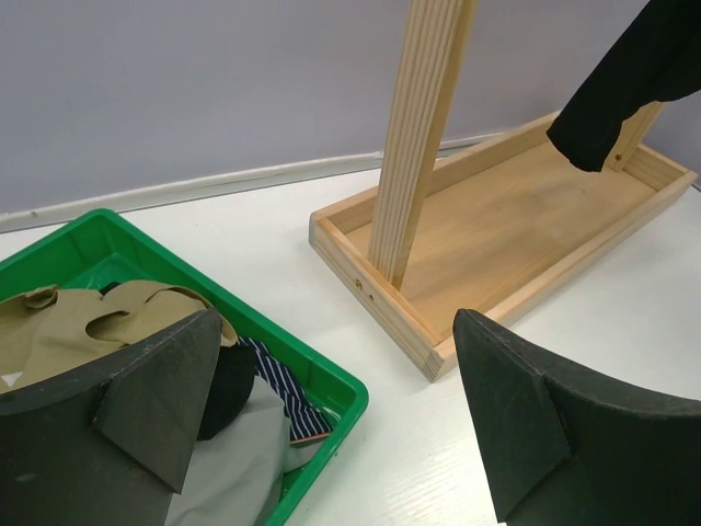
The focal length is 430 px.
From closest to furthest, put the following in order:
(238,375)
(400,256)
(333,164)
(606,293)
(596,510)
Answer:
(596,510), (238,375), (400,256), (606,293), (333,164)

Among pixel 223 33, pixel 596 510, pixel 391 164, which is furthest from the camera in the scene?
pixel 223 33

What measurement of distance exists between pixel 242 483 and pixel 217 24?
47.5 cm

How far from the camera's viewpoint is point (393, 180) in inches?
14.97

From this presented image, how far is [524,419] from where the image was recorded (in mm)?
92

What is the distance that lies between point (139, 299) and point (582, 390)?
0.359m

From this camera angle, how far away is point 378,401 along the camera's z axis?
0.423 meters

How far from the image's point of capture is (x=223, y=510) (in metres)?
0.297

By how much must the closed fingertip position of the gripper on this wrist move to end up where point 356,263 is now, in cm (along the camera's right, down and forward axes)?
(0.9, -2.2, 32.2)

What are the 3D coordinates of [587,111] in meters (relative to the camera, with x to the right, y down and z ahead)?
(0.229, -0.154, 0.415)

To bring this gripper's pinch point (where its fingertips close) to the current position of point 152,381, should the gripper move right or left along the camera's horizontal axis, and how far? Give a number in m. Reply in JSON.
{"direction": "left", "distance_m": 0.042}

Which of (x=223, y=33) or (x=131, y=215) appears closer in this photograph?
(x=223, y=33)

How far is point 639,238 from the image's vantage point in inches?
24.49

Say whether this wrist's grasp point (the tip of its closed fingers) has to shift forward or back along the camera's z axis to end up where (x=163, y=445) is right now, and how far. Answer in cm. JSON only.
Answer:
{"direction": "back", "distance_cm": 4.4}

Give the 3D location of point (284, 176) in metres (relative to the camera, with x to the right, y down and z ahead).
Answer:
(-0.104, -0.139, 0.644)

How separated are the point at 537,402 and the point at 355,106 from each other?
0.611m

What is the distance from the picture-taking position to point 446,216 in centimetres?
60.5

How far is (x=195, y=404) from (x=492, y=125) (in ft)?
2.524

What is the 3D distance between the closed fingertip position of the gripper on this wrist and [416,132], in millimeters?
225

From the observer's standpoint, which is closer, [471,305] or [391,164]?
[391,164]

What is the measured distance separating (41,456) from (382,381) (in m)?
0.389

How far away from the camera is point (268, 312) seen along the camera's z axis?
1.565ft

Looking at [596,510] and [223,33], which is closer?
[596,510]

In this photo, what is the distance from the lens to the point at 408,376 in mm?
444

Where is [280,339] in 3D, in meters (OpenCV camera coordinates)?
(-0.066, 0.063, 0.387)

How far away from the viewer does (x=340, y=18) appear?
53.1cm

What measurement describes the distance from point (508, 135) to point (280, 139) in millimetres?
361
